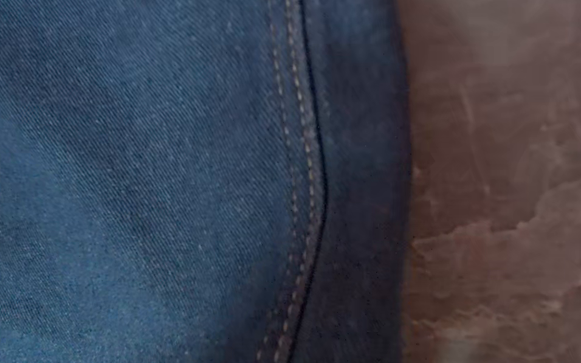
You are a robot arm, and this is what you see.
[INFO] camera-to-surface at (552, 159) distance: 10.1 centimetres
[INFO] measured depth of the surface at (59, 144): 13.2 centimetres
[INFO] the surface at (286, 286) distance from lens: 10.9 centimetres
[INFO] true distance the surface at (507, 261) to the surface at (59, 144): 13.6 centimetres
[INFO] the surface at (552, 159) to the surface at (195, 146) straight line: 9.2 centimetres
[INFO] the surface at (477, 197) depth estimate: 10.7 centimetres
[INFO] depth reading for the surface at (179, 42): 11.6 centimetres
